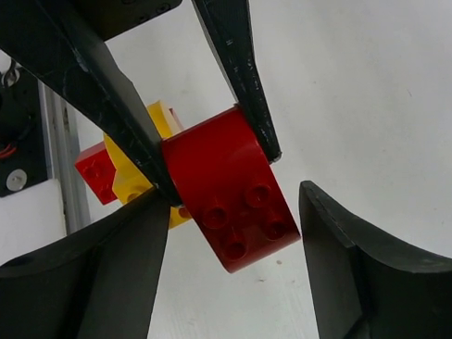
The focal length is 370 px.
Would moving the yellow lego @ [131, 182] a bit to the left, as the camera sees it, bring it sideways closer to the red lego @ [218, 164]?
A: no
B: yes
A
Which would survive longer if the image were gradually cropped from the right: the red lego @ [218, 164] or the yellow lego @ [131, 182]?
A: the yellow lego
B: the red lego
A
